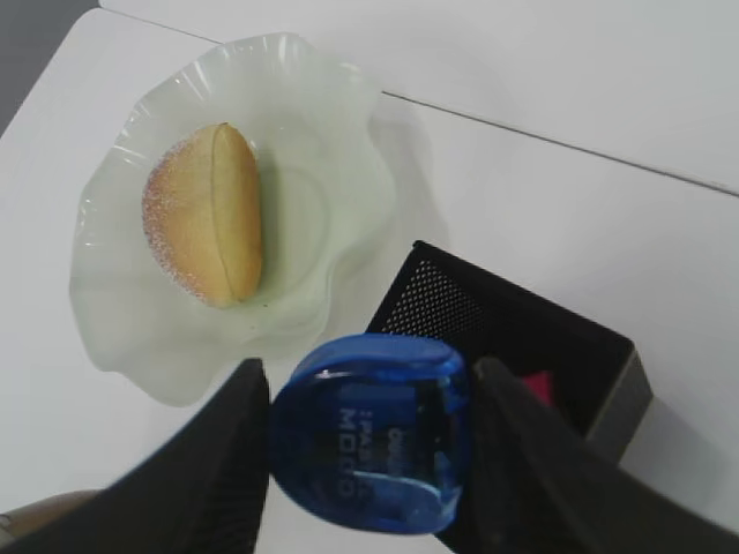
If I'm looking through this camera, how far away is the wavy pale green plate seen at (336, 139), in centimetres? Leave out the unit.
34
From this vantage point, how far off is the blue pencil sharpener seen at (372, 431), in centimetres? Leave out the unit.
10
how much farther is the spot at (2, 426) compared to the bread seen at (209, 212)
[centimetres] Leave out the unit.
11
